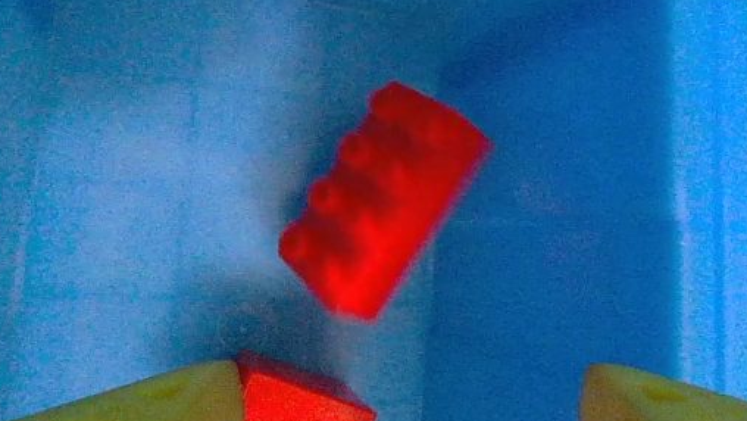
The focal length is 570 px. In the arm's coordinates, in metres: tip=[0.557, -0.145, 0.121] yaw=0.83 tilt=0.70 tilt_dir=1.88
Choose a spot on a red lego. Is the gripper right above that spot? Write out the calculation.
Red lego: pixel (403, 170)
Spot straight below the gripper: (292, 324)
Error right in the image ≈ 0.016 m
Error up in the image ≈ 0.043 m
Image right, in the arm's axes = (cos(yaw), sin(yaw)) = (cos(0.83), sin(0.83)) = (0.675, 0.738)
Image up, in the arm's axes = (-sin(yaw), cos(yaw)) = (-0.738, 0.675)
Move = error right × image right + error up × image up = 0.016 × (0.675, 0.738) + 0.043 × (-0.738, 0.675) = (-0.021, 0.041) m
Target = tip + move = (0.557, -0.145) + (-0.021, 0.041) = (0.536, -0.104) m
Length of the move = √((-0.021)² + 0.041²) = 0.046 m
Lined up (within 0.02 m)? 0.046 ≥ 0.02, so no
